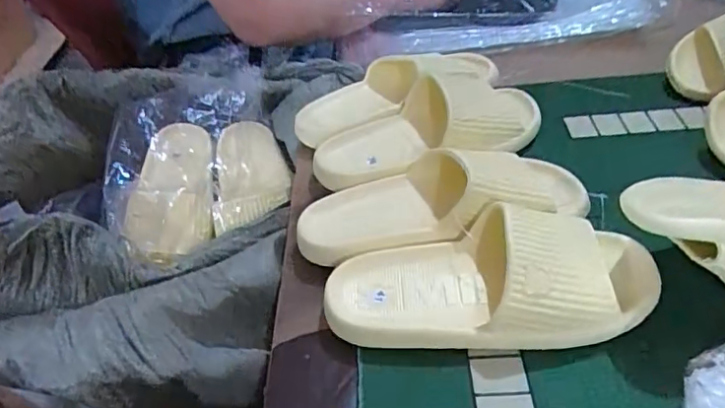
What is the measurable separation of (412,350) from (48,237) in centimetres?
36.6

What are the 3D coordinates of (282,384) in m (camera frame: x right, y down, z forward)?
(-0.062, 0.139, 0.433)

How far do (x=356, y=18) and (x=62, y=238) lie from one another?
1.726 ft

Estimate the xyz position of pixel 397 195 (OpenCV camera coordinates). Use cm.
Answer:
(3.4, -0.8, 54.4)

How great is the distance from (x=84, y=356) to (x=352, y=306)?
24.2 cm

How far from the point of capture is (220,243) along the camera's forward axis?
0.599 m

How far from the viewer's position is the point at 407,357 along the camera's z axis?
1.423 feet

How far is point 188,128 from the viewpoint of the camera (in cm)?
74.7

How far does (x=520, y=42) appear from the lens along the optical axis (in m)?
0.844

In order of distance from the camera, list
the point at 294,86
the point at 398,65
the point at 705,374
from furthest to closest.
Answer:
the point at 294,86 > the point at 398,65 > the point at 705,374

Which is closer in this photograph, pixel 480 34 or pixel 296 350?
pixel 296 350

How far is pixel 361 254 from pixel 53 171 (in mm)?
503

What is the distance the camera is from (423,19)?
2.732 feet

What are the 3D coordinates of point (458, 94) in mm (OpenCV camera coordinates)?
(117, -134, 685)

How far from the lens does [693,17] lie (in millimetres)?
824

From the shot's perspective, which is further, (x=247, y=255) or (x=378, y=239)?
(x=247, y=255)

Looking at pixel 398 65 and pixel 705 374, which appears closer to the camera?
pixel 705 374

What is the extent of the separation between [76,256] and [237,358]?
19.0 centimetres

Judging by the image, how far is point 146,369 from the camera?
491mm

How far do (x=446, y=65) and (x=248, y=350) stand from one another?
17.27 inches

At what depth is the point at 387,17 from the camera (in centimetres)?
88.0

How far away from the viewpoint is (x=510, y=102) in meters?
0.676

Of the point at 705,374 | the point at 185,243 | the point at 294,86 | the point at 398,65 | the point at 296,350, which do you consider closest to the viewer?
the point at 705,374
